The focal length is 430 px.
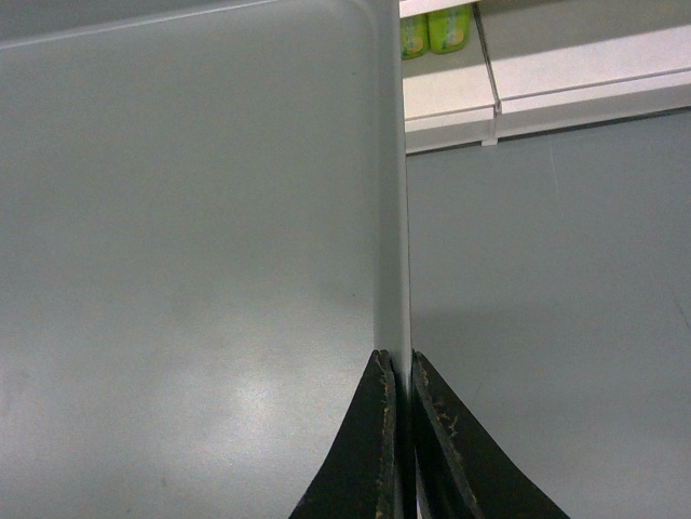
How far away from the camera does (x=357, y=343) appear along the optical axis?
107 mm

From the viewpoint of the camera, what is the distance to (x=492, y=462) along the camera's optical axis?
0.218ft

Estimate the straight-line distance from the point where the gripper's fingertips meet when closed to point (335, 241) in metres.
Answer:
0.036

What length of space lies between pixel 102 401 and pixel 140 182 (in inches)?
2.62

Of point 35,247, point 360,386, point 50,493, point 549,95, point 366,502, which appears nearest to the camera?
point 366,502

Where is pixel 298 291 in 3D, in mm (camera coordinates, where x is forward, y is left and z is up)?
(113, 14, -6)

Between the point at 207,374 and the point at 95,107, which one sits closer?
the point at 207,374

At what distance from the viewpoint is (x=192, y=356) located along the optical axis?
0.112 meters

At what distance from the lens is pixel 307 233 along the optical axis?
11.9 cm

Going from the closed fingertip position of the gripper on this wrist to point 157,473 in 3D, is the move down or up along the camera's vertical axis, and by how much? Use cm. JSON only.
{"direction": "down", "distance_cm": 2.6}

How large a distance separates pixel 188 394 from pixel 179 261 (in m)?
0.037

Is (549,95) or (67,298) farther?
(549,95)

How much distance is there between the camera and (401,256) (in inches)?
5.15

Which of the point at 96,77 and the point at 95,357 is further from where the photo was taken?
the point at 96,77

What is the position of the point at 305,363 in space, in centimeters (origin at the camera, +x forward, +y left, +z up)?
(10.5, 1.1, -2.3)

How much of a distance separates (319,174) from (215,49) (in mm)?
68

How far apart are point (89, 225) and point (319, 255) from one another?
7.6 centimetres

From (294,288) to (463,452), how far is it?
61 mm

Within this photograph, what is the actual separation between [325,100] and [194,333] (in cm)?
8.0

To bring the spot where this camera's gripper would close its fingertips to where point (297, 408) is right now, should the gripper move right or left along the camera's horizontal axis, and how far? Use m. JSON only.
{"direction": "left", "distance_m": 0.022}

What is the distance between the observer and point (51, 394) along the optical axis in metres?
0.117

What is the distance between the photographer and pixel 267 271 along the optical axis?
117 mm

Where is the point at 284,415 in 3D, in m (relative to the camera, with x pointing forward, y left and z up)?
(0.102, 0.016, -0.035)

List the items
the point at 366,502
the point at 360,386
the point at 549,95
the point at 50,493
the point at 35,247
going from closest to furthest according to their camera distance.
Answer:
the point at 366,502
the point at 360,386
the point at 50,493
the point at 35,247
the point at 549,95

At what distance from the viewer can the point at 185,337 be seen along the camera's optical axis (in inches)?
4.51

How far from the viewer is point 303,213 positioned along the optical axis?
0.398ft

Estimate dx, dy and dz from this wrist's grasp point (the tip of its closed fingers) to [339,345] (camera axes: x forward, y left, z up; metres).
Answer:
(0.004, 0.012, 0.004)
